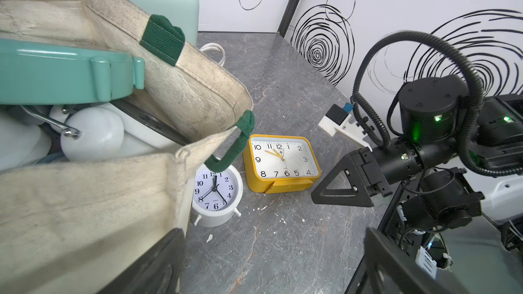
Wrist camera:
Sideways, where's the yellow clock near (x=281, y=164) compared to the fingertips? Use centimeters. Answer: About 1.3 centimeters right.
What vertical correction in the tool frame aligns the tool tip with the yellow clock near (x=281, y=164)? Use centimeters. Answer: It's 15.1 centimeters down in the gripper's frame.
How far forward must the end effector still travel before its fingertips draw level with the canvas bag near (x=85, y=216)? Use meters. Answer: It's 0.005 meters.
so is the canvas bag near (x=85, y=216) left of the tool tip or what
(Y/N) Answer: Y.
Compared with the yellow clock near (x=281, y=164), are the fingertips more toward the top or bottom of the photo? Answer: The fingertips are nearer the bottom of the photo than the yellow clock near (x=281, y=164).
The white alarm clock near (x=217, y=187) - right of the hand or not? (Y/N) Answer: N.
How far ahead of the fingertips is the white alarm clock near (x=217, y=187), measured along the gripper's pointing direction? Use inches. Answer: I'd say 6.6 inches.
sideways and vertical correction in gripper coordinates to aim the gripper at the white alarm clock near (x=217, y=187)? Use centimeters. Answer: You'd move 8.9 centimeters left and 13.1 centimeters down.
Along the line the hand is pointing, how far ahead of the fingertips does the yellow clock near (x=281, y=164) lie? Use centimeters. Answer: Around 24.8 centimeters forward.
